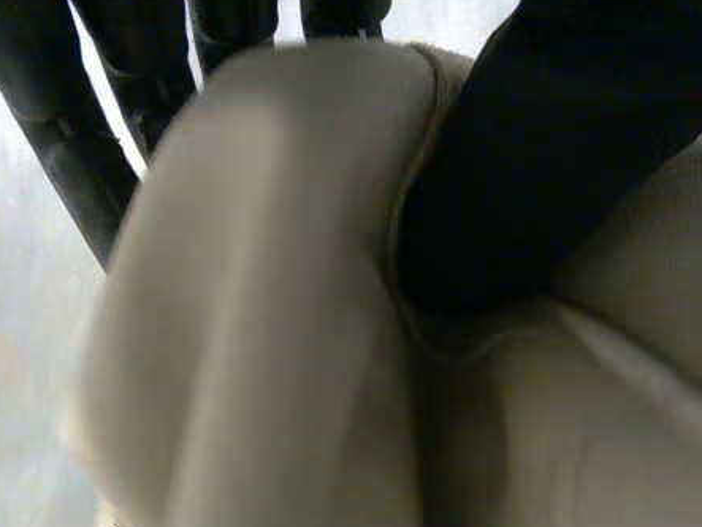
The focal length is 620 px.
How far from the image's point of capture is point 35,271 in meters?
0.577

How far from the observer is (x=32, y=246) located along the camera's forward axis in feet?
1.927

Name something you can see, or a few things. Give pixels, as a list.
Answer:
- cloth (292,405)

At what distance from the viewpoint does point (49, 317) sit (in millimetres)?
560

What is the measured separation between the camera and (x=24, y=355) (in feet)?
1.780
